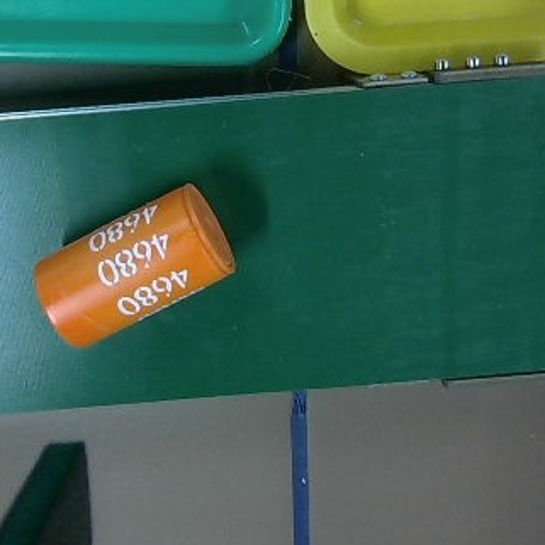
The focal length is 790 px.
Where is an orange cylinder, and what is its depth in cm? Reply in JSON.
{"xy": [162, 252], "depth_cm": 35.0}
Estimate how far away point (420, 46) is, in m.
0.407
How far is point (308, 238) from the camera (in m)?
0.384
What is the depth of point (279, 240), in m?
0.384
